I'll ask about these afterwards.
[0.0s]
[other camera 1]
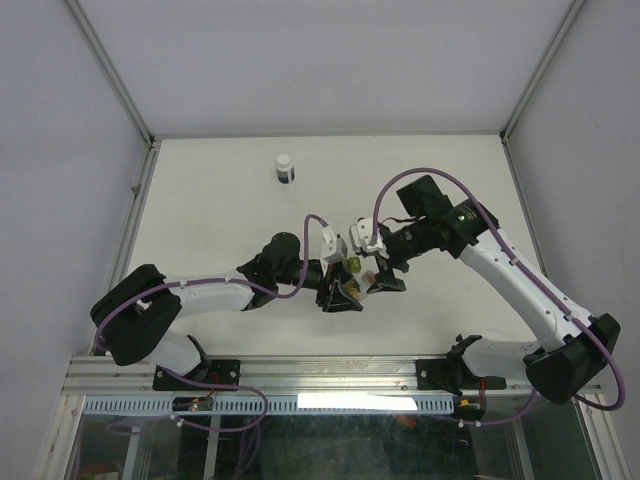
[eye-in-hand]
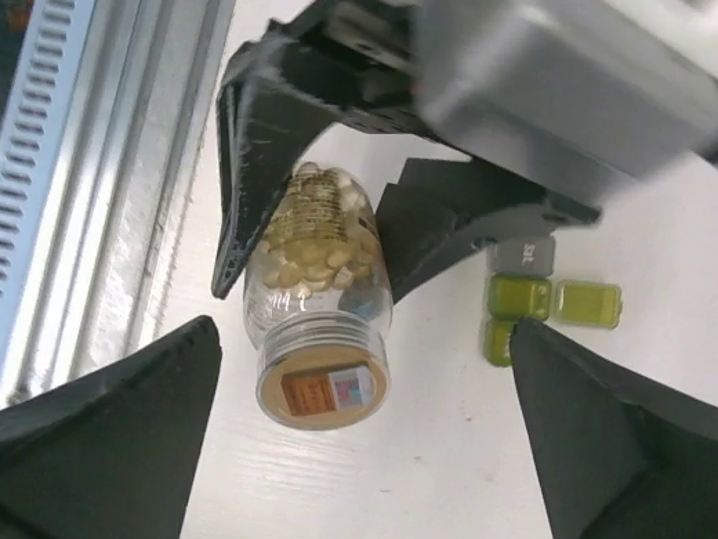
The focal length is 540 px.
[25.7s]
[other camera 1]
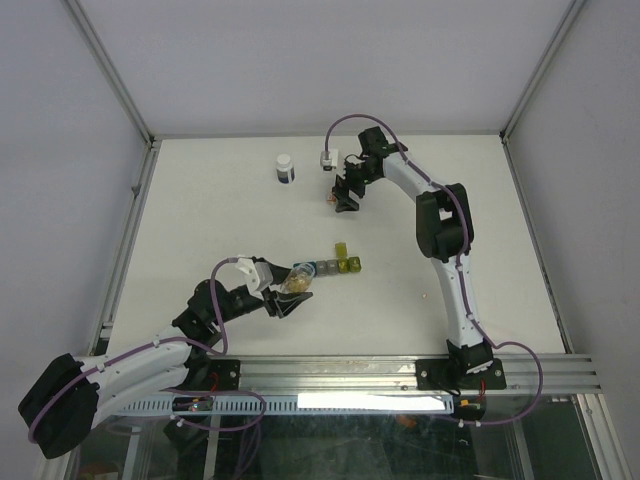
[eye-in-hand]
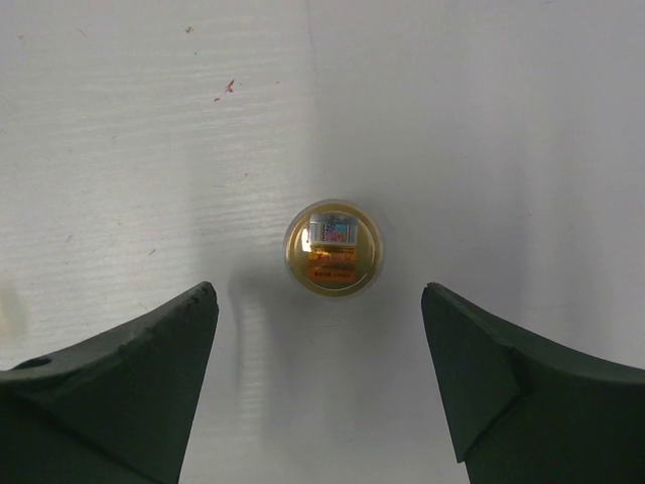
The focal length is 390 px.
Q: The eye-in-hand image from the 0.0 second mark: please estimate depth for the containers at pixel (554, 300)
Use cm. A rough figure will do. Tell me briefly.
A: Estimated at 35 cm.
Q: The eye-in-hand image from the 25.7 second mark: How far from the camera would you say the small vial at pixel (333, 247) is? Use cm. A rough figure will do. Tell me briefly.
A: About 15 cm from the camera.
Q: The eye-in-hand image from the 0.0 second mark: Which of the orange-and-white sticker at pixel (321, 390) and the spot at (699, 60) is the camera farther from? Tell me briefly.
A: Probably the orange-and-white sticker at pixel (321, 390).
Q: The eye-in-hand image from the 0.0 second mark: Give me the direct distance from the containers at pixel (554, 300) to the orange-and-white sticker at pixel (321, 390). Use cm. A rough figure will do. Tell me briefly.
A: My estimate is 23 cm.
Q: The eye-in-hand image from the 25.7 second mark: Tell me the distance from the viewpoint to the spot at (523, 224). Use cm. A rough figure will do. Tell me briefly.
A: 16 cm from the camera.
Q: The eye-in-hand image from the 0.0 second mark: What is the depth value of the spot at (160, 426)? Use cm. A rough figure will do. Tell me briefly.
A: Depth: 11 cm.
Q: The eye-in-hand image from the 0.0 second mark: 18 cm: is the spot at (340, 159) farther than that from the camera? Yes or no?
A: Yes.
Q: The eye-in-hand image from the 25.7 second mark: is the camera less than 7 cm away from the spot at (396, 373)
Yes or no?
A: No.
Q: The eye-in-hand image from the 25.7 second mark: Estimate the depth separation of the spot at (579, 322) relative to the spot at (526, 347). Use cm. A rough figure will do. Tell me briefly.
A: Just about 8 cm.
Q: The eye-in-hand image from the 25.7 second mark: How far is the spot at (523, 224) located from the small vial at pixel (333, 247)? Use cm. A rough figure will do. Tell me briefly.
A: Roughly 8 cm in a straight line.
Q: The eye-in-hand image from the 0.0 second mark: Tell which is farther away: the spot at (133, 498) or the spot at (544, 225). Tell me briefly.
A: The spot at (544, 225) is more distant.
